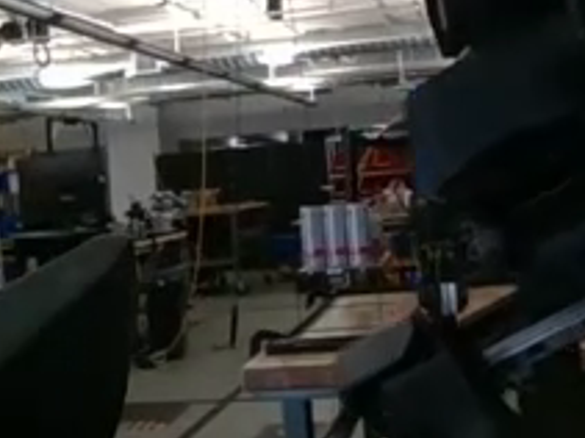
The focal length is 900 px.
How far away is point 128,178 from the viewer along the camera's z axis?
5.595m

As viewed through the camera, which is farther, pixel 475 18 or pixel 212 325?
pixel 212 325

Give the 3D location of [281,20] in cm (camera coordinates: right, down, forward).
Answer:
(-6.3, -125.1, 558.5)

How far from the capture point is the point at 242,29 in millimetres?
5610

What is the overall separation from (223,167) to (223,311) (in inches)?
34.55

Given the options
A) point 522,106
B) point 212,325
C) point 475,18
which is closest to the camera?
point 522,106

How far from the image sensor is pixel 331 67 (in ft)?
18.356

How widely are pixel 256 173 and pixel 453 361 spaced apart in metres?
5.223

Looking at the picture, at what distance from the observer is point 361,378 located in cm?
28.7

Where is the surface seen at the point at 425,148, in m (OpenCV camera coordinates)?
(0.039, -0.021, 0.262)

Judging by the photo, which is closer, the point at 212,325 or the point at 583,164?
the point at 583,164

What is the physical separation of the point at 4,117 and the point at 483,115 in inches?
222.28

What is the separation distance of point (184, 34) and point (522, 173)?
18.219ft

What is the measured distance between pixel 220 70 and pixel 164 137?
0.539m

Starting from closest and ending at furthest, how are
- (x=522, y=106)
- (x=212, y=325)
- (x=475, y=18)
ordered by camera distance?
1. (x=522, y=106)
2. (x=475, y=18)
3. (x=212, y=325)

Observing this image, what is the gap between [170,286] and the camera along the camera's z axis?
5.461 metres

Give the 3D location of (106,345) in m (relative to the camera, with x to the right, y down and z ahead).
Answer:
(-0.019, 0.013, 0.097)

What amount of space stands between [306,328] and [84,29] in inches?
155.57

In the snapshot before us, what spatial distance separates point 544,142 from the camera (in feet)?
0.819

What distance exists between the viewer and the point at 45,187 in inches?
214.58

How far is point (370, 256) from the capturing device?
2440 millimetres

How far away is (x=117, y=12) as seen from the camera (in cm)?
564.8
